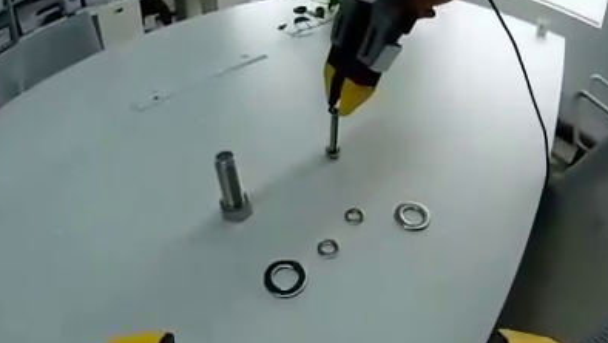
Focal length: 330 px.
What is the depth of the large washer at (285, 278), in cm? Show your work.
Physical size ≈ 3.3 cm
Endpoints: (264, 278), (306, 278)
Apparent size = 306 - 264 = 42 px
Distance from the camera = focal length · physical size / apparent size = 330 · 3.3 / 42 = 25.9 cm
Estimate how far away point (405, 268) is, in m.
0.264
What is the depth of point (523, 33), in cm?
116.0
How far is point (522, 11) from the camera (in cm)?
172.1
